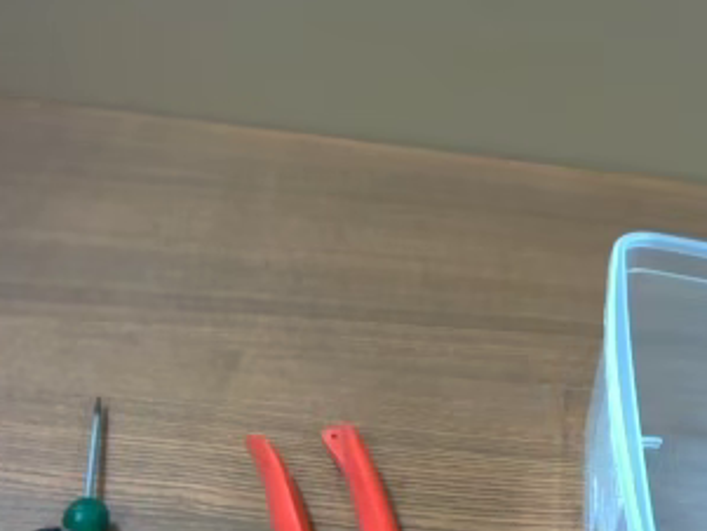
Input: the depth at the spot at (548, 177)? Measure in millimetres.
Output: 591
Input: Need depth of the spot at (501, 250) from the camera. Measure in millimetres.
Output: 490
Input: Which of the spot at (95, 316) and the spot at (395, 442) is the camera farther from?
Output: spot at (95, 316)
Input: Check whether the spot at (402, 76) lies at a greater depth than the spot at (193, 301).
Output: Yep
